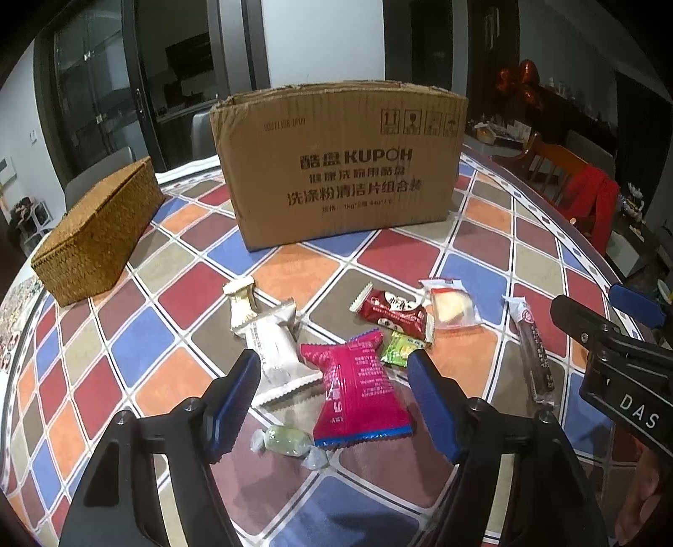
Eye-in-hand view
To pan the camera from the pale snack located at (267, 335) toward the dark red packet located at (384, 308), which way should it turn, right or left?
right
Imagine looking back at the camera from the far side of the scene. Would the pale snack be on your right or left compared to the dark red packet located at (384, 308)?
right
